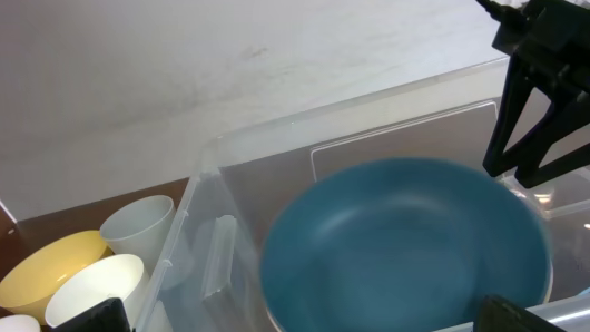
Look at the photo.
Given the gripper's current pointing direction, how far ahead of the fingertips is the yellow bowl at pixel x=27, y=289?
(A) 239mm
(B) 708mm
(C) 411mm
(A)

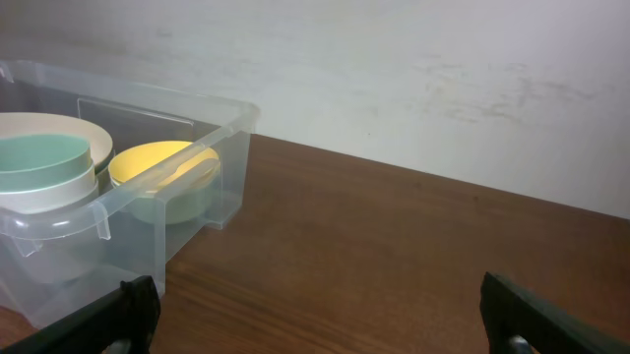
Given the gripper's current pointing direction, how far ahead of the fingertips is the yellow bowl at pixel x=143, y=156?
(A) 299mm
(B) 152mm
(A)

